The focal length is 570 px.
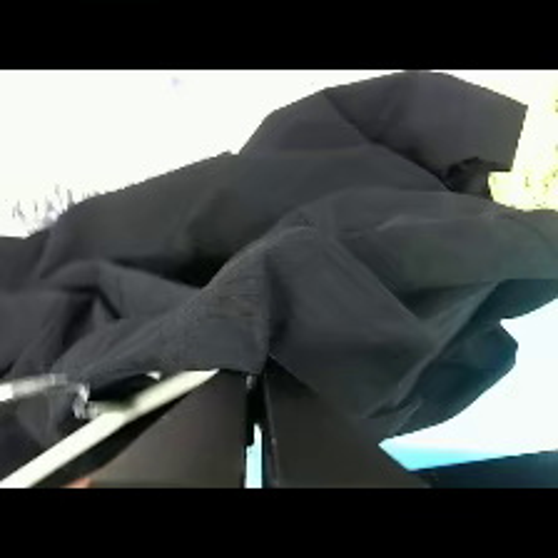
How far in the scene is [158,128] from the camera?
21.95 inches

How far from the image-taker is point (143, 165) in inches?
21.81

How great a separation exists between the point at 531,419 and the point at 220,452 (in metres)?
0.439

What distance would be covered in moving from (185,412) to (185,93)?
494 millimetres

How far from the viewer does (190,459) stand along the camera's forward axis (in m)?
0.104

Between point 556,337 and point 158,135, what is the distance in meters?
0.401

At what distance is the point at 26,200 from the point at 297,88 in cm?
28.5

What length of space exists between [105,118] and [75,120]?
0.031 metres

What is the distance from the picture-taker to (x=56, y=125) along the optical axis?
0.571 m

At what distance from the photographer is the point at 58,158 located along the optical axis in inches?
22.29

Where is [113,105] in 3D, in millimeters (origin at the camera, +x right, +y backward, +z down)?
(-128, -567, -202)

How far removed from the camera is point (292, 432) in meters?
0.116

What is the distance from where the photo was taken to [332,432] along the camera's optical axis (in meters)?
0.116

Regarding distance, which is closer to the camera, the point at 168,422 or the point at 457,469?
the point at 168,422

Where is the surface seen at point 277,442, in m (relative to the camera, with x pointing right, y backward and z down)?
(0.007, -0.112, 0.026)

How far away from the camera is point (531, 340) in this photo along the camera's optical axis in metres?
0.477

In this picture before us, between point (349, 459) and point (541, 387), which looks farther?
point (541, 387)

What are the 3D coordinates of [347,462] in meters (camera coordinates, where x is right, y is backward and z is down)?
(0.019, -0.103, 0.028)

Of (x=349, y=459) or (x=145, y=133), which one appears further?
(x=145, y=133)

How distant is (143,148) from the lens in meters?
0.557

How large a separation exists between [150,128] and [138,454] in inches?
19.76
